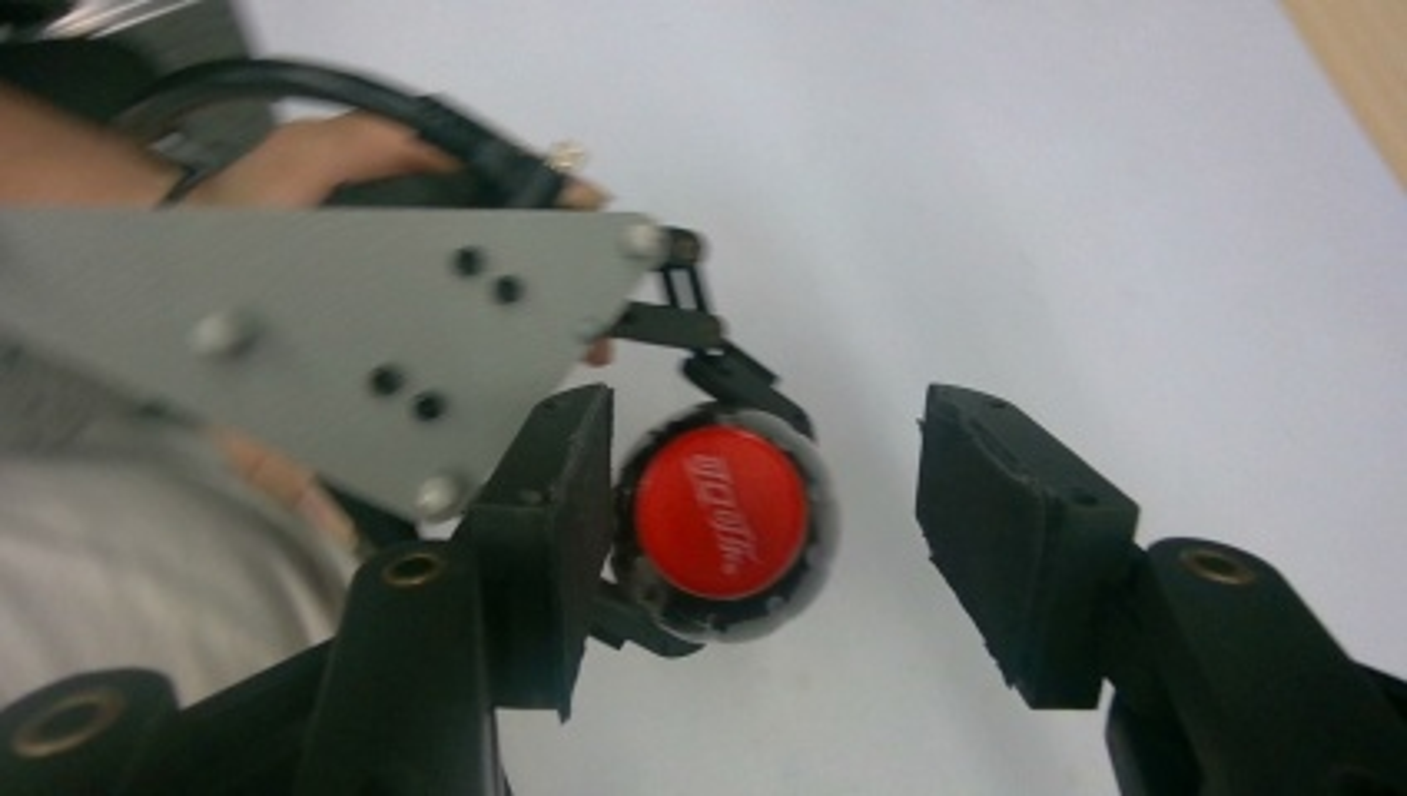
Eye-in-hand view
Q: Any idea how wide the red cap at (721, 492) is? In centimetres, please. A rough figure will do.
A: 3 centimeters.
